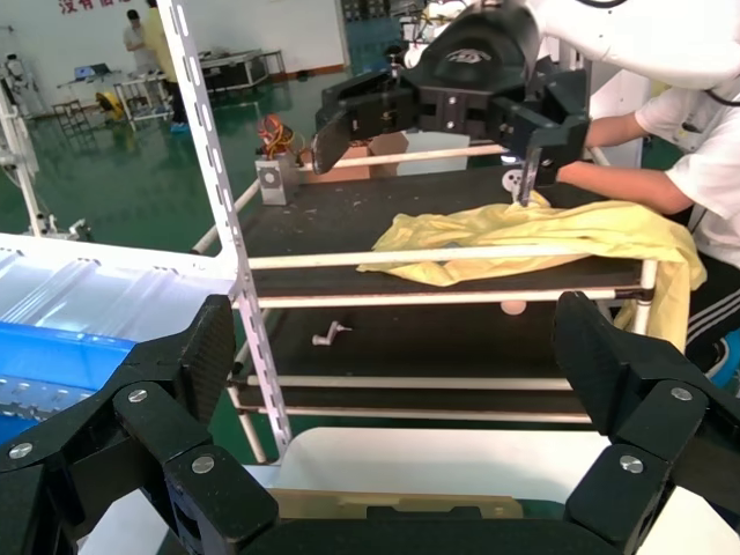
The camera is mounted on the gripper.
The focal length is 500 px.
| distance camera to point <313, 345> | 1611mm |
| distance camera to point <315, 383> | 1492mm |
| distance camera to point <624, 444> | 90mm |
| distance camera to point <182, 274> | 767mm |
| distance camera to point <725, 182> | 1088mm |
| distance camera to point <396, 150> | 2576mm |
